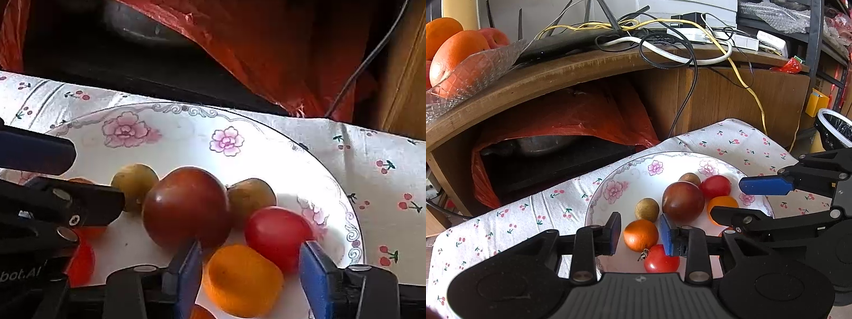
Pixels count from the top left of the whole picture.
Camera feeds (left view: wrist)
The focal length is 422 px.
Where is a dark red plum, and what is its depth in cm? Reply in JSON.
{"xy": [187, 215], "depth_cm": 17.7}
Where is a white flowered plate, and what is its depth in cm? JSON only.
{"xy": [195, 123], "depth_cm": 24.2}
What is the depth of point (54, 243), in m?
0.10
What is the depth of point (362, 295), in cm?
8.3
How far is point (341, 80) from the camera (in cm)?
38.6
